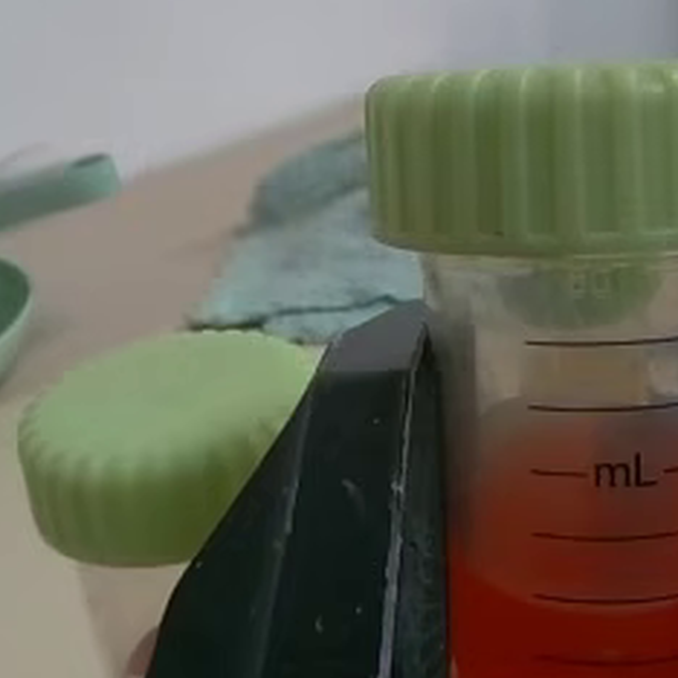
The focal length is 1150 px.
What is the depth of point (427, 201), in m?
0.077
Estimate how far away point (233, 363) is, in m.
0.133
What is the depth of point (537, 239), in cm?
7.2
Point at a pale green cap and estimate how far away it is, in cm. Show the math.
Position in the image: (143, 447)
Opposite edges: (64, 551), (213, 333)
Size in the image = √((213 - 64)² + (551 - 333)²) = 264 px
Physical size ≈ 3.0 cm
Depth = focal length × physical size / size in the image = 1150 × 3.0 / 264 = 13.1 cm
